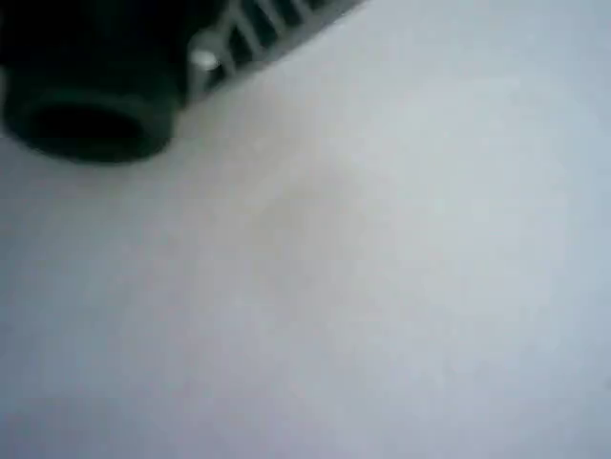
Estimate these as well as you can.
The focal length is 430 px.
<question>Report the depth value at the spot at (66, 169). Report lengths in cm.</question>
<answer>14.2cm.</answer>
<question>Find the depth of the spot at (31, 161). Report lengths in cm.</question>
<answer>14.1cm.</answer>
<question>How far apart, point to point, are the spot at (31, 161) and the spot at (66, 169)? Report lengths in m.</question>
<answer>0.011m.</answer>
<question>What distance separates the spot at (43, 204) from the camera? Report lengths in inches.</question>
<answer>5.7in.</answer>
